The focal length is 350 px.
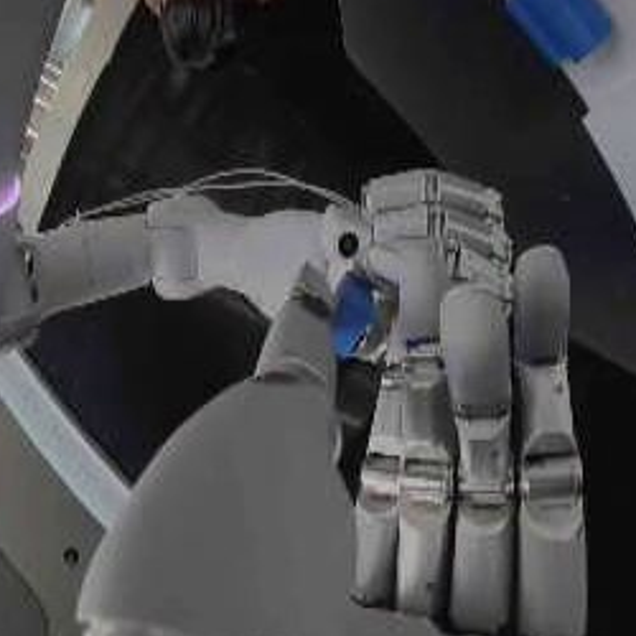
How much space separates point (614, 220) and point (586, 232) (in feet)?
0.229

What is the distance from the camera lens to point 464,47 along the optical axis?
0.309m

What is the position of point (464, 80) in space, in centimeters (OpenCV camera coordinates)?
(16.2, -22.6, 35.8)

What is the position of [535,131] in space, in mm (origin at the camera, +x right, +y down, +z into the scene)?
(216, -163, 305)

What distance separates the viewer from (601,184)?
0.257m

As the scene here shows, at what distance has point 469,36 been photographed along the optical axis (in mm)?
290

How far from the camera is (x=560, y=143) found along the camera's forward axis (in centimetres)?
27.9

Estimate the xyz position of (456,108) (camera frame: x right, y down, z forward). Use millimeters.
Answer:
(179, -232, 428)

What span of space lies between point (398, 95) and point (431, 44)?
0.216 metres

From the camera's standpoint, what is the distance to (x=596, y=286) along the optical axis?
38.8 cm

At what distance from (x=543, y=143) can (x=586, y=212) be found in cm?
7.6

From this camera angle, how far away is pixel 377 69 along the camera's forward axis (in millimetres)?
544

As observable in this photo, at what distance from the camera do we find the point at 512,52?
25.2 centimetres

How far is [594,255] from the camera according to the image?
34.8 centimetres

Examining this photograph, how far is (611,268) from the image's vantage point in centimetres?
32.4
